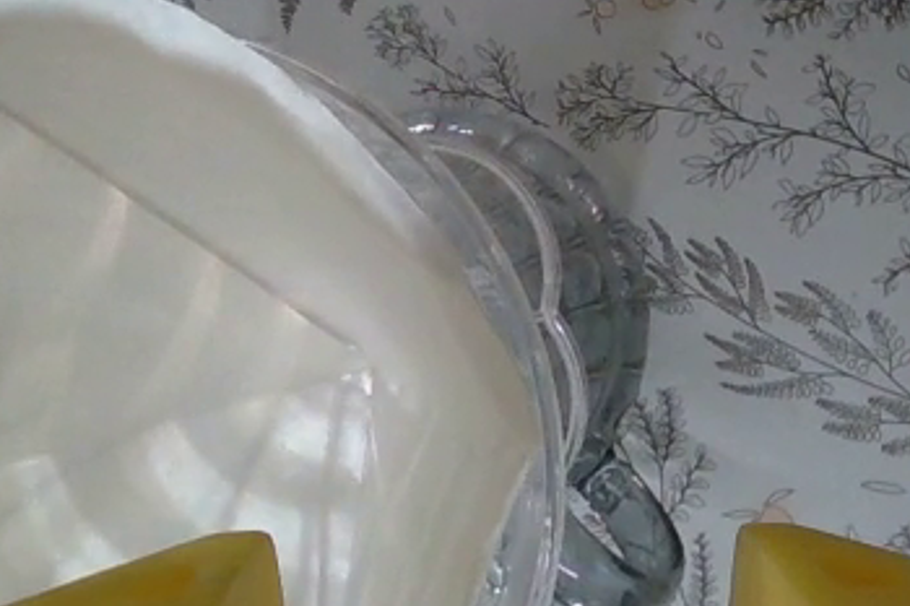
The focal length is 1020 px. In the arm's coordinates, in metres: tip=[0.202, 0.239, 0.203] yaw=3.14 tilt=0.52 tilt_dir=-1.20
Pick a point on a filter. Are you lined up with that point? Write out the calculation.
Filter: pixel (45, 321)
Going straight down, the gripper lands at: (639, 345)
Gap right in the picture: about -0.077 m
Gap up in the picture: about 0.020 m
Picture right, in the arm's axes = (cos(yaw), sin(yaw)) = (cos(3.14), sin(3.14)) = (-1.000, 0.002)
Picture up, in the arm's axes = (-sin(yaw), cos(yaw)) = (-0.002, -1.000)
Move = gap right * picture right + gap up * picture up = -0.077 * (-1.000, 0.002) + 0.020 * (-0.002, -1.000) = (0.077, -0.020) m
Target = tip + move = (0.202, 0.239) + (0.077, -0.020) = (0.279, 0.219) m
Distance to move = sqrt(0.077^2 + (-0.020)^2) = 0.080 m
Lined up (within 0.02 m)? 0.080 >= 0.02, so no
